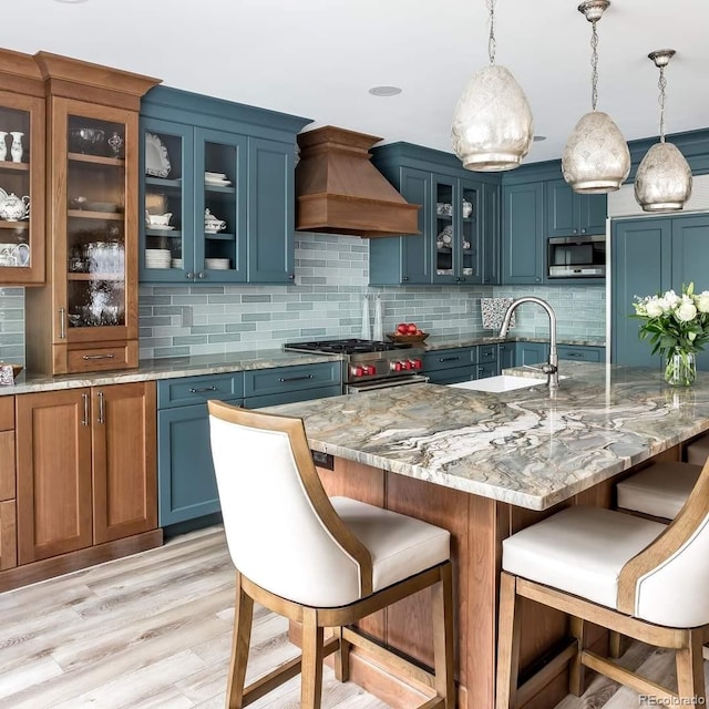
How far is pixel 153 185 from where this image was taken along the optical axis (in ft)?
12.3

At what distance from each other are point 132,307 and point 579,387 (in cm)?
228

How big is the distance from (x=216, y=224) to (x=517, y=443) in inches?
106

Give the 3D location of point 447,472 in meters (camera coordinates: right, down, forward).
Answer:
(0.23, 0.29, 1.68)

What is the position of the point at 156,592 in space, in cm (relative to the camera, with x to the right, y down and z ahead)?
(-88, 106, 304)

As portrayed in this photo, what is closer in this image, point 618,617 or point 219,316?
point 618,617

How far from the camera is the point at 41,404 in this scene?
312 cm

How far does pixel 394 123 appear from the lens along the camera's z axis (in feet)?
14.8

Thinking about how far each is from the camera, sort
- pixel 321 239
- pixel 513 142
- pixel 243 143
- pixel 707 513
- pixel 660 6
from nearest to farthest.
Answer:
pixel 707 513
pixel 513 142
pixel 660 6
pixel 243 143
pixel 321 239

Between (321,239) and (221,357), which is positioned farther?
(321,239)

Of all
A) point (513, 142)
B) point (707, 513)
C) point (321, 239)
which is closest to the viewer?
point (707, 513)

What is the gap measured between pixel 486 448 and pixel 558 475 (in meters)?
0.30

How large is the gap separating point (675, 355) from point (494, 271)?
314 centimetres

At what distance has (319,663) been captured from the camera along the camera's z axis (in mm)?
1697

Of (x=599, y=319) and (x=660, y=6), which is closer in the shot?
(x=660, y=6)

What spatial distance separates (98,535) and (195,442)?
669mm

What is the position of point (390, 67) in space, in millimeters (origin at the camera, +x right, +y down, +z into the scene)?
(178, -1425, 3391)

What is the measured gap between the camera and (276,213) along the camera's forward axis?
4344 millimetres

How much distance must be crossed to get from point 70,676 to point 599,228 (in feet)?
15.9

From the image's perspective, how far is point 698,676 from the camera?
5.45ft

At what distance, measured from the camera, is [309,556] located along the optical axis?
1.65 meters

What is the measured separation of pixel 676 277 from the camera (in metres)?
4.95

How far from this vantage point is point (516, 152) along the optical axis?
81.0 inches
